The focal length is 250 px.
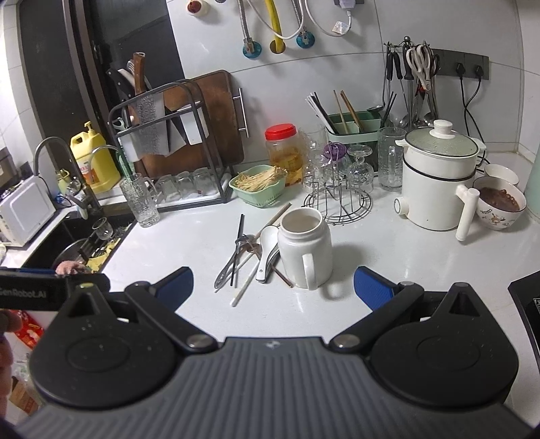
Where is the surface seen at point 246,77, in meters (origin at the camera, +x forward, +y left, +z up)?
(0.665, 0.078, 0.392)

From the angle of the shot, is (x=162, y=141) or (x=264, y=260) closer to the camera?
(x=264, y=260)

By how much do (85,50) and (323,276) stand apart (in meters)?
1.289

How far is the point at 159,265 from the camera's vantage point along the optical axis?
54.4cm

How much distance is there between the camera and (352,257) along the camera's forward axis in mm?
454

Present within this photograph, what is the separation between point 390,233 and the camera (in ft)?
1.581

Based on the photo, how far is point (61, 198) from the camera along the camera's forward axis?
964mm

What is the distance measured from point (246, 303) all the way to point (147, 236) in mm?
408

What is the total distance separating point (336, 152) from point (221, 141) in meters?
0.341

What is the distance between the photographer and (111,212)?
86.2cm

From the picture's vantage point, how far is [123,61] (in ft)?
2.471

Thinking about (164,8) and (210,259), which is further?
(164,8)

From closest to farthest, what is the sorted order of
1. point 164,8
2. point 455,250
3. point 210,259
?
point 455,250 < point 210,259 < point 164,8

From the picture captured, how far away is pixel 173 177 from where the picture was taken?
737 millimetres

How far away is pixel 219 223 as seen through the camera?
0.638 meters

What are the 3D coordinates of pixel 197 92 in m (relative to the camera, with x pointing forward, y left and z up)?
(0.645, 0.219, 0.342)

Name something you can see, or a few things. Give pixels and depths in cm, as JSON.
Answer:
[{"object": "spoons", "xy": [268, 252], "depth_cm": 49.9}, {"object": "mug", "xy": [303, 250], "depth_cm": 36.1}]

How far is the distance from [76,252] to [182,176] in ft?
1.733
